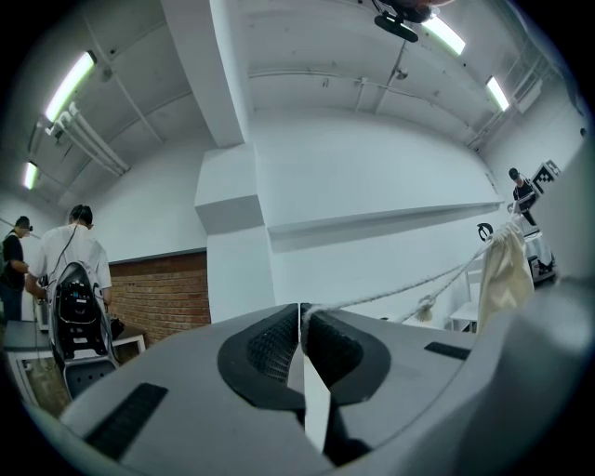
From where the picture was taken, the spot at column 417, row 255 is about 106.1 cm away.
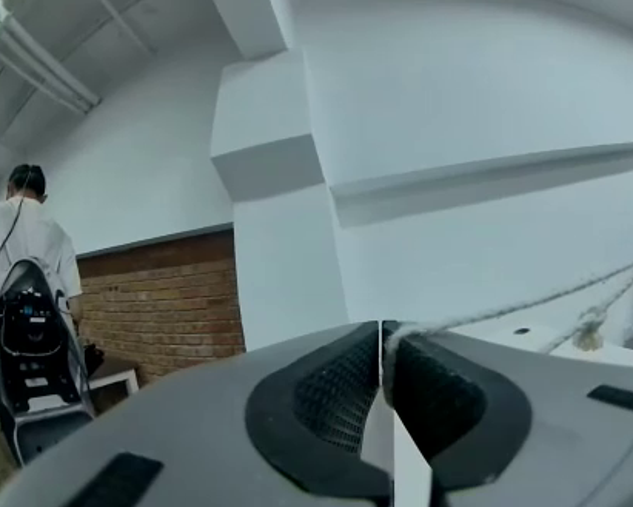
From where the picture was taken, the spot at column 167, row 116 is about 124.9 cm away.
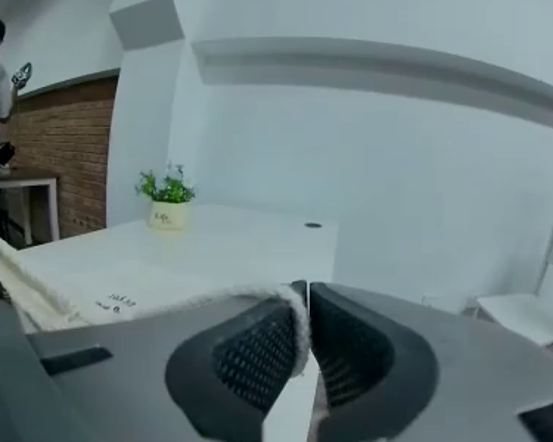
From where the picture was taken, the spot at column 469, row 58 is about 54.0 cm away.
